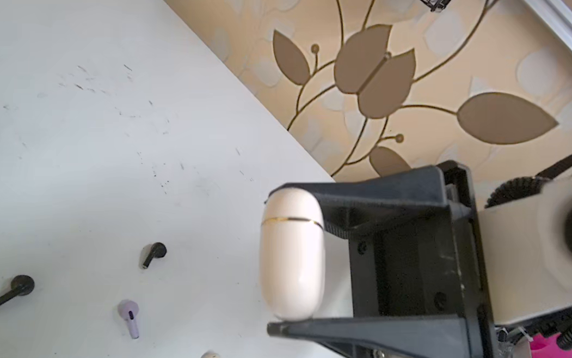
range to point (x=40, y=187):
372 mm
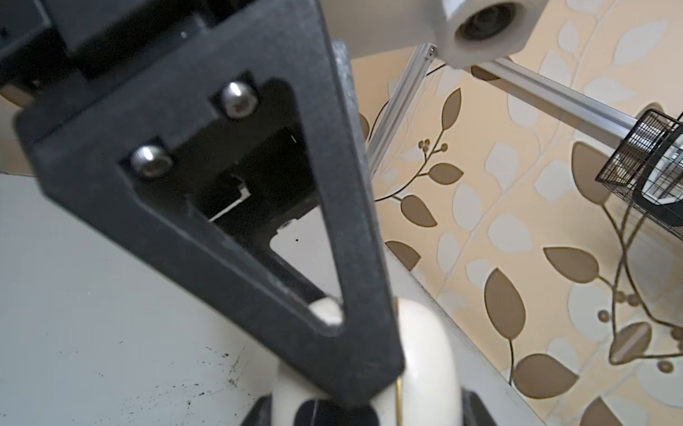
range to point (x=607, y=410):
524 mm
